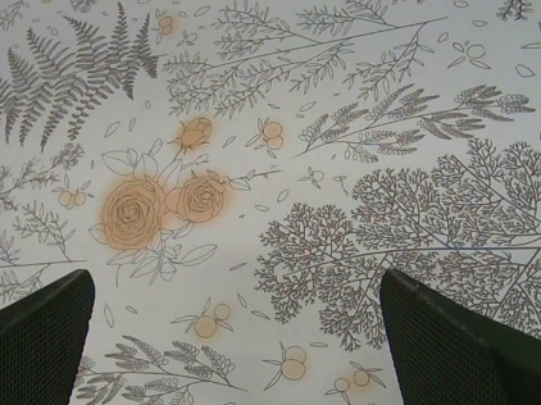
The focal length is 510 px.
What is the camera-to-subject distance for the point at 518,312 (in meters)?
0.21

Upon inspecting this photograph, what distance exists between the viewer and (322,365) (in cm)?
22.3

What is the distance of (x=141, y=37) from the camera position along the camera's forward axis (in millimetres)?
314

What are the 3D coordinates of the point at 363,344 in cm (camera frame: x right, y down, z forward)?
(4.0, 6.2, 22.1)

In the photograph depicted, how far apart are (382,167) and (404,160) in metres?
0.01

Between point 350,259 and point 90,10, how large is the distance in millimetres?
243

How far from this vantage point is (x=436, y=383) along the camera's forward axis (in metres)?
0.11

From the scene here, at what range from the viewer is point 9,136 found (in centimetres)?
31.8

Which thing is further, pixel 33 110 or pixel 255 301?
pixel 33 110

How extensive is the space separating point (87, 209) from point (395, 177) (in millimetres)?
170

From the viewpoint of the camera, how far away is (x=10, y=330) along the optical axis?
0.09 m

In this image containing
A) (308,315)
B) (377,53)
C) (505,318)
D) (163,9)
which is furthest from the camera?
(163,9)

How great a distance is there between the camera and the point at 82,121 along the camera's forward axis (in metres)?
0.30

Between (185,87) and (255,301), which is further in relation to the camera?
(185,87)

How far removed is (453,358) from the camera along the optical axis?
3.95 inches

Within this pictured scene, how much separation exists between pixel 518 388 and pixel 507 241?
0.512ft

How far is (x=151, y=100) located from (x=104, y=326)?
0.433ft

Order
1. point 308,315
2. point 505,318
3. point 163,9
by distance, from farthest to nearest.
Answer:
point 163,9, point 308,315, point 505,318

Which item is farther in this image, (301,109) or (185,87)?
(185,87)

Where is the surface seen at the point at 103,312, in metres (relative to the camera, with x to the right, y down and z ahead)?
(-0.089, 0.058, 0.260)

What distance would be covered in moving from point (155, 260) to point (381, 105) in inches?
5.50

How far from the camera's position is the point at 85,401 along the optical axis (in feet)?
0.81

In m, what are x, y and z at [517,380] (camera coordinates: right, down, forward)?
(0.038, 0.027, 0.078)
